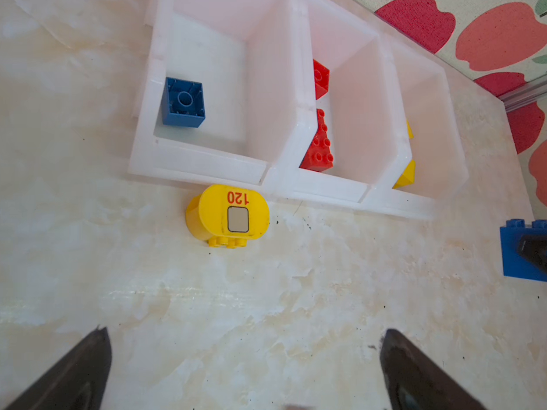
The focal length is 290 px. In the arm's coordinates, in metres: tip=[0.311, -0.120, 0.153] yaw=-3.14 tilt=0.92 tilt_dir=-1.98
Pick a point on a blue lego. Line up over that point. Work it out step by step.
Blue lego: pixel (182, 103)
Spot straight below the gripper: (148, 315)
Gap right in the image ≈ 0.008 m
Gap up in the image ≈ 0.160 m
Image right, in the arm's axes = (cos(yaw), sin(yaw)) = (cos(-3.14), sin(-3.14)) = (-1.000, -0.002)
Image up, in the arm's axes = (-sin(yaw), cos(yaw)) = (0.002, -1.000)
Move = gap right × image right + gap up × image up = 0.008 × (-1.000, -0.002) + 0.160 × (0.002, -1.000) = (-0.008, -0.160) m
New position = tip + move = (0.311, -0.120) + (-0.008, -0.160) = (0.303, -0.280) m
Length of the move = √((-0.008)² + (-0.160)²) = 0.160 m
Lined up already (within 0.02 m)? 0.160 ≥ 0.02, so no
